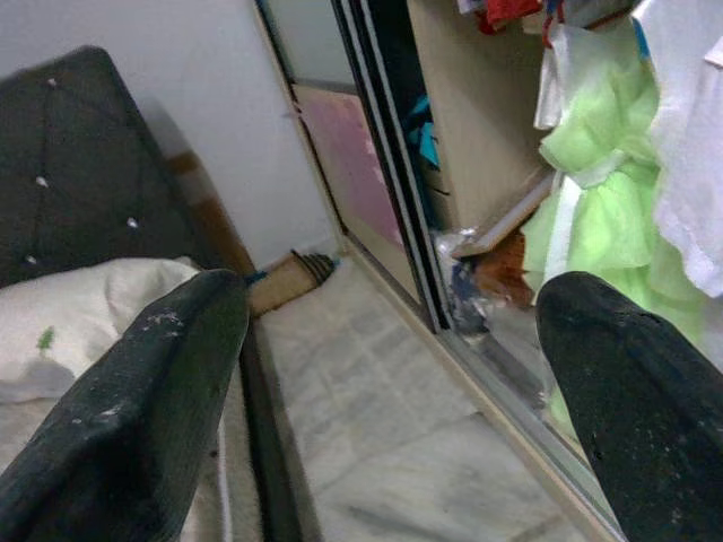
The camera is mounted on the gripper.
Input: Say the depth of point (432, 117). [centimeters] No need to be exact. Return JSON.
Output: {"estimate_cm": 88}
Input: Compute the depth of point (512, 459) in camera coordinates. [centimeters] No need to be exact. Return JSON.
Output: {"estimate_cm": 88}
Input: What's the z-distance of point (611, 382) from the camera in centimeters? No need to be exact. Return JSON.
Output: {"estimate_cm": 7}
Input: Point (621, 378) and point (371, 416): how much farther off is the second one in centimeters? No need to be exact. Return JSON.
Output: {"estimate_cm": 97}
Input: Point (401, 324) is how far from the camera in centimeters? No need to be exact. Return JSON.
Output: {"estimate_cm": 128}
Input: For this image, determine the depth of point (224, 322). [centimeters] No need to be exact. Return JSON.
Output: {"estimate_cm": 9}
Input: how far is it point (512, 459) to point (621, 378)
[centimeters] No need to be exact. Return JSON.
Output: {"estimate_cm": 91}
